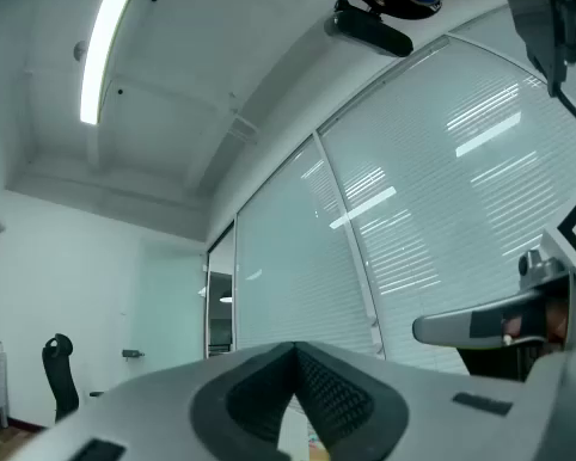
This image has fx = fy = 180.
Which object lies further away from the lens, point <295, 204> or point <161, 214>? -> point <161, 214>
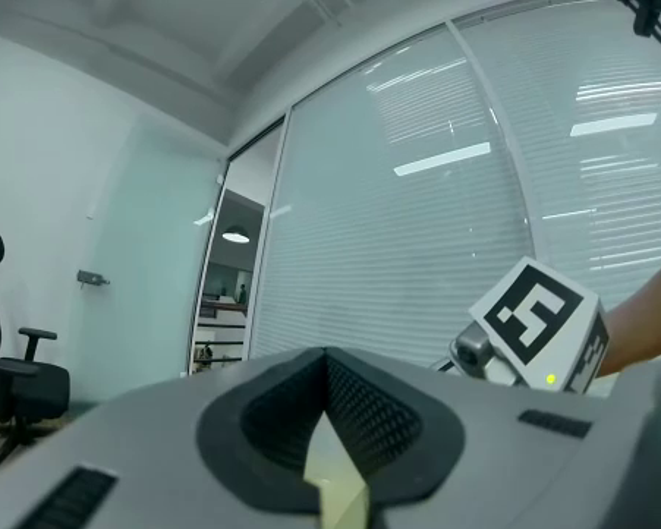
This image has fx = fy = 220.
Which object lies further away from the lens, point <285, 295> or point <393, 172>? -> point <285, 295>
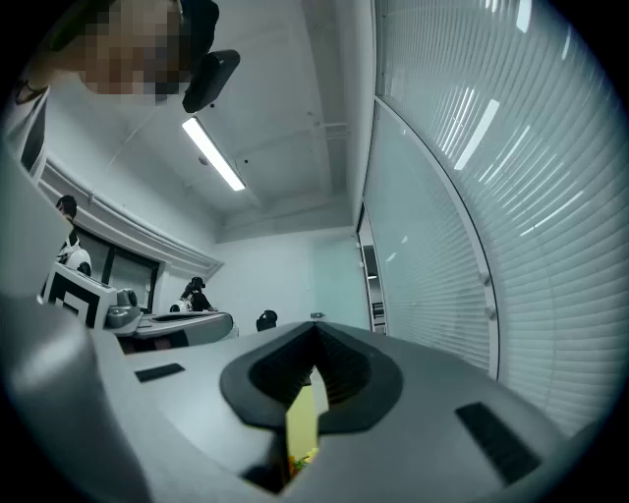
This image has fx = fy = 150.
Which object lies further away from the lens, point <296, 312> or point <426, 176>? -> point <296, 312>
